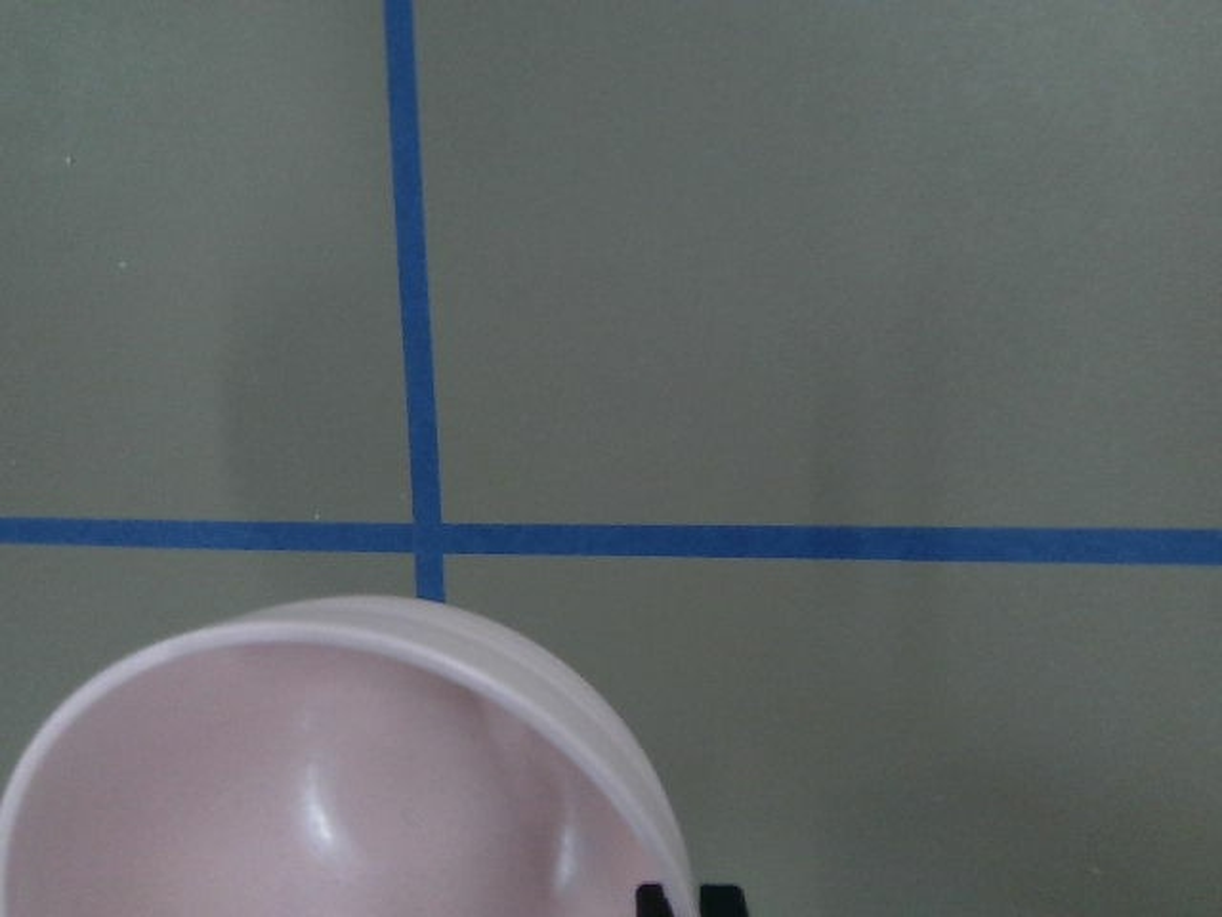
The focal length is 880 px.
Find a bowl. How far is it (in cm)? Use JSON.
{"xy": [306, 805], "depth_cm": 19.7}
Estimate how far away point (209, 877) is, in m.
0.188
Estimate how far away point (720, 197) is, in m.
0.261
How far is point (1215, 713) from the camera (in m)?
0.240
